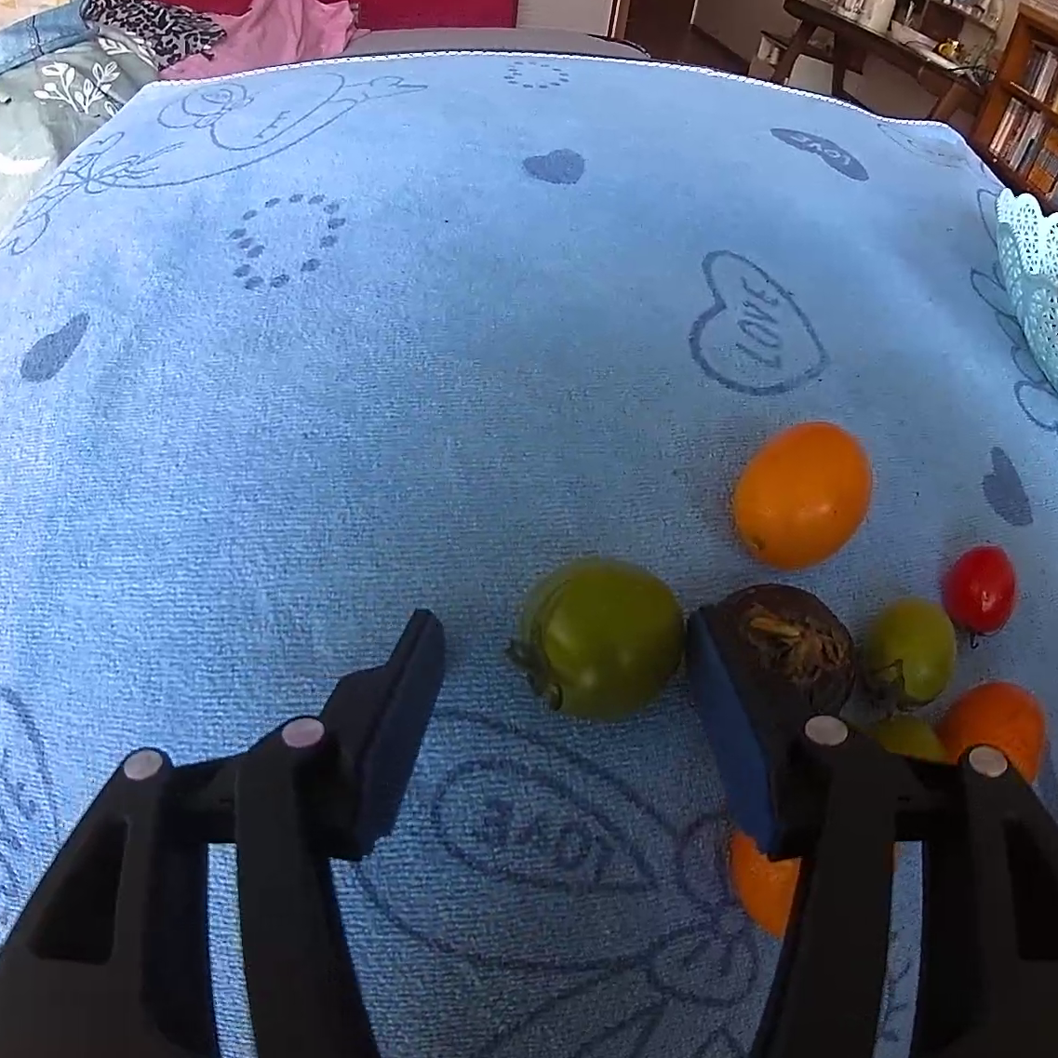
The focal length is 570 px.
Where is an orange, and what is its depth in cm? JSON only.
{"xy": [999, 726], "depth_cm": 10.2}
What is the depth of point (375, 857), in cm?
9.7
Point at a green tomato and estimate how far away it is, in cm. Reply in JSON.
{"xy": [604, 637], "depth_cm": 10.8}
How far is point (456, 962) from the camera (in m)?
0.087
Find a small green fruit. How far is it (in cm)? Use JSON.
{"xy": [911, 651], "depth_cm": 11.9}
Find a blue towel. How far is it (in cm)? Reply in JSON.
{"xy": [292, 437], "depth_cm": 14.8}
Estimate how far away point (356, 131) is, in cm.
24.8
